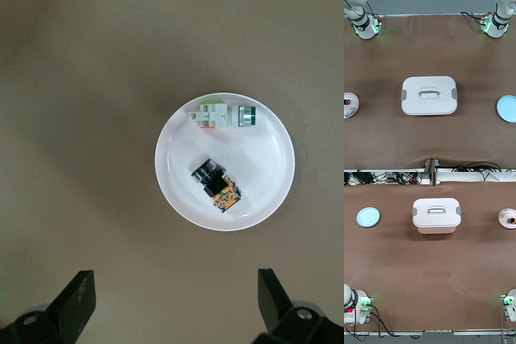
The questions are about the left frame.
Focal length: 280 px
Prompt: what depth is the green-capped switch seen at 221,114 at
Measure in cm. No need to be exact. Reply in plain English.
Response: The range from the camera to the green-capped switch seen at 221,114 is 33 cm.

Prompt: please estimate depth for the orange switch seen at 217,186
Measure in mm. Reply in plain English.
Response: Looking through the camera, the orange switch seen at 217,186 is about 360 mm away.

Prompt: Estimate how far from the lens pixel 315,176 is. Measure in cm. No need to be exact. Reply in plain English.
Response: The estimated depth of pixel 315,176 from the camera is 35 cm.

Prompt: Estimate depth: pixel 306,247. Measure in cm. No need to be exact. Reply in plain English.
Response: Relative to the camera, pixel 306,247 sits at a depth of 37 cm.

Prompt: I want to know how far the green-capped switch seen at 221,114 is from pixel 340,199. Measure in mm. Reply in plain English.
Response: Taking depth into account, the green-capped switch seen at 221,114 and pixel 340,199 are 190 mm apart.

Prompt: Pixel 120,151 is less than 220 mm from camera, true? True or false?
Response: False

